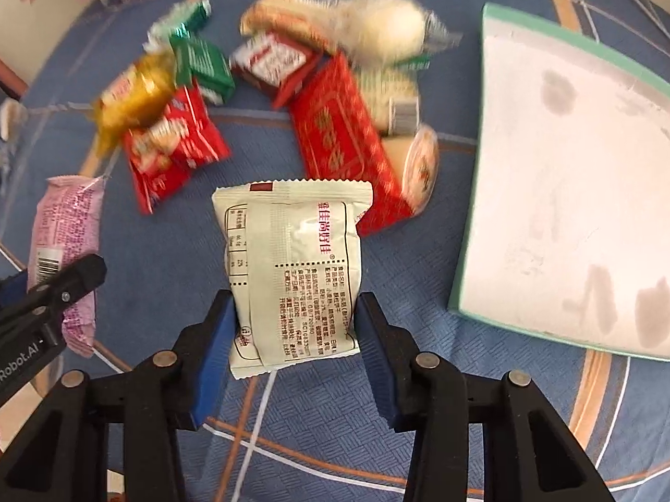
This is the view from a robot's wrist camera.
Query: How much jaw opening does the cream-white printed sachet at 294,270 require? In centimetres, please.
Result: 4.9 cm
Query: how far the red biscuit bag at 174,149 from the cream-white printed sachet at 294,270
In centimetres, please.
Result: 12.8 cm
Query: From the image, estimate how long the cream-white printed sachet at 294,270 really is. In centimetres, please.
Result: 7.0 cm
